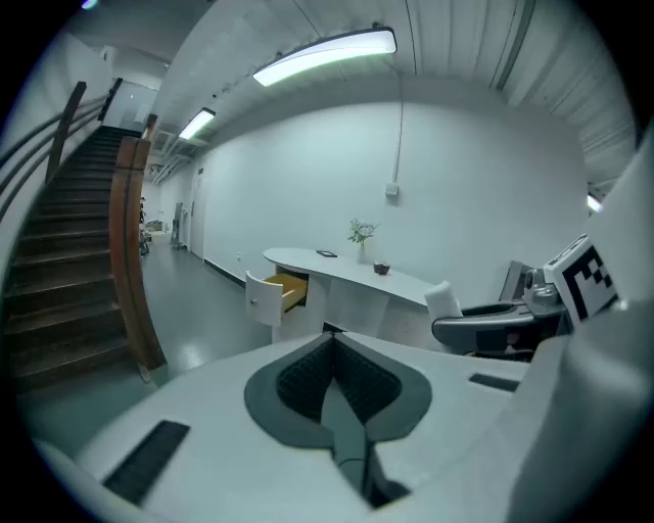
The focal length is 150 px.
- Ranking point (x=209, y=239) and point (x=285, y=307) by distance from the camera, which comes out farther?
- Probably point (x=209, y=239).
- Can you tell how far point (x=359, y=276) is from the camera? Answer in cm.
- Estimated at 78.6 cm.
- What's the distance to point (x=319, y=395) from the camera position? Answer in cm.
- Its depth is about 8.3 cm.
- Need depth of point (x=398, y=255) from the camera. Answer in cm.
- Point (x=398, y=255) sits about 109.5 cm away.
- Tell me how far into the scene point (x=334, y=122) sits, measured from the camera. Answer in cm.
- Roughly 116.7 cm from the viewpoint.
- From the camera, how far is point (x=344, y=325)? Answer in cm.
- The camera is 131.3 cm from point (x=344, y=325).
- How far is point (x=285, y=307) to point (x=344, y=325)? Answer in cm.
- It's about 76.7 cm.
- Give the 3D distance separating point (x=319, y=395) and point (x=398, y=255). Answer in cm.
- About 113.9 cm, straight-line.
